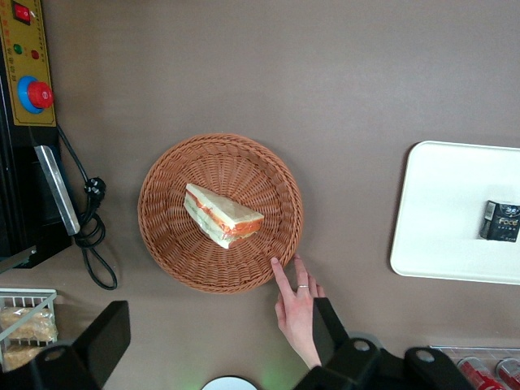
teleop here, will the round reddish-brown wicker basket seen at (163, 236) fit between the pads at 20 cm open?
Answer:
No.
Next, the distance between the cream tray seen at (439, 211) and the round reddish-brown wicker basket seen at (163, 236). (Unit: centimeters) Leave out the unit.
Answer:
52.8
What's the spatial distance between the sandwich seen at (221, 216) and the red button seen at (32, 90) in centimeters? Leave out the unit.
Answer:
36.1
